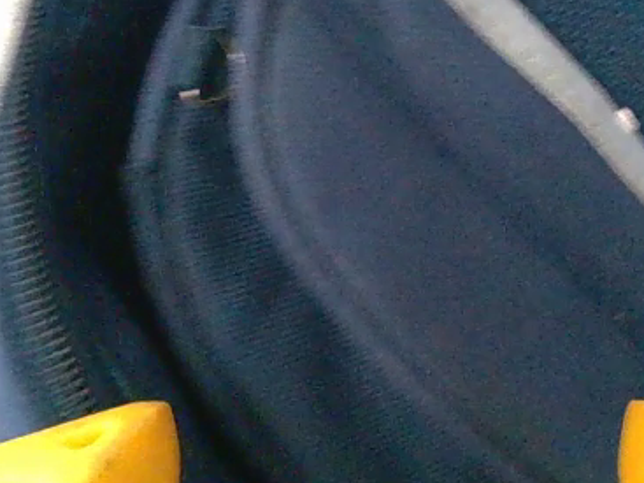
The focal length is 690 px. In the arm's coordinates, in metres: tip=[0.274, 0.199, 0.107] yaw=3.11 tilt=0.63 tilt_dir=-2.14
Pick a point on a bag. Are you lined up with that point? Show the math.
Bag: at (469, 99)
Where the gripper would land if it went straight down: (350, 397)
Error right in the image ≈ 0.018 m
Error up in the image ≈ 0.051 m
Image right, in the arm's axes = (cos(yaw), sin(yaw)) = (cos(3.11), sin(3.11)) = (-1.000, 0.032)
Image up, in the arm's axes = (-sin(yaw), cos(yaw)) = (-0.032, -1.000)
Move = error right × image right + error up × image up = 0.018 × (-1.000, 0.032) + 0.051 × (-0.032, -1.000) = (-0.020, -0.050) m
Goal = tip + move = (0.274, 0.199) + (-0.020, -0.050) = (0.254, 0.149) m
Distance to move = √((-0.020)² + (-0.050)²) = 0.054 m
Lined up (within 0.02 m)? 0.054 ≥ 0.02, so no
